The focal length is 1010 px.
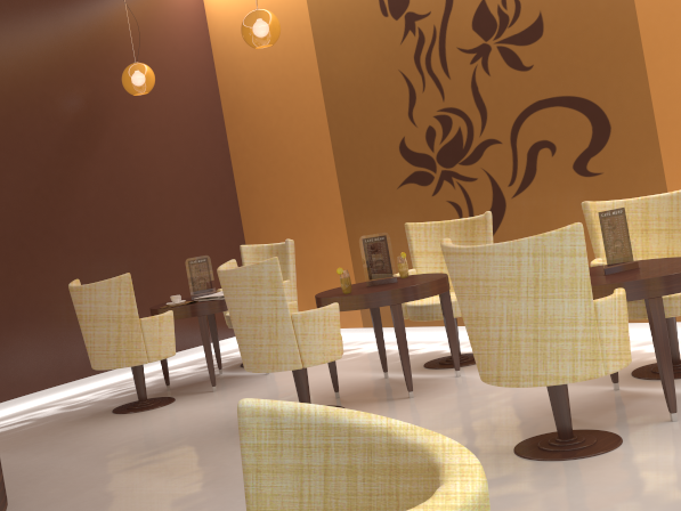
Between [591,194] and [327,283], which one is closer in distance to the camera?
[591,194]

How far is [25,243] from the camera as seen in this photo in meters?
8.48

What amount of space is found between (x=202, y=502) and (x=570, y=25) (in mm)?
4265

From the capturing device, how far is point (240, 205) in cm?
1020

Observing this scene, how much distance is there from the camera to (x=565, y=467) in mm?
4442

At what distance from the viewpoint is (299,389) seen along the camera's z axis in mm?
6212

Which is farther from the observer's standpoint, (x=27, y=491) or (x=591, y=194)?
(x=591, y=194)

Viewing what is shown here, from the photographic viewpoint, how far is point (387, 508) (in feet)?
4.38

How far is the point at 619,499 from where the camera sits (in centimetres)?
394

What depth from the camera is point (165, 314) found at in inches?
289

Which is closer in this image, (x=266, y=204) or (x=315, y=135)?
(x=315, y=135)

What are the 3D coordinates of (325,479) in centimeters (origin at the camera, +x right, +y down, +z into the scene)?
(-2, 31, 143)

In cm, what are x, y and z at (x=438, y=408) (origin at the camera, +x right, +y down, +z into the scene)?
(55, 88, 591)

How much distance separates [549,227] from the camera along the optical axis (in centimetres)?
753

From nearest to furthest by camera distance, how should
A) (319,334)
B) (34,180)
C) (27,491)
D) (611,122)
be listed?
(27,491) < (319,334) < (611,122) < (34,180)

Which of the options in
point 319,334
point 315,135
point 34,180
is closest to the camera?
point 319,334

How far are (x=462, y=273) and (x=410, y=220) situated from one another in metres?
3.99

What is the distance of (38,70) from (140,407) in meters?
3.29

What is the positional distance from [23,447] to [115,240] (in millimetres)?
2894

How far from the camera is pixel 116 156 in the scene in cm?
926

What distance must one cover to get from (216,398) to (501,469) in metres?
3.24

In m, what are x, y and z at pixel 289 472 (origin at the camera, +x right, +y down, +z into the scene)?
(-0.07, 0.31, 1.47)

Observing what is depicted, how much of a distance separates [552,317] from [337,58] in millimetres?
4970
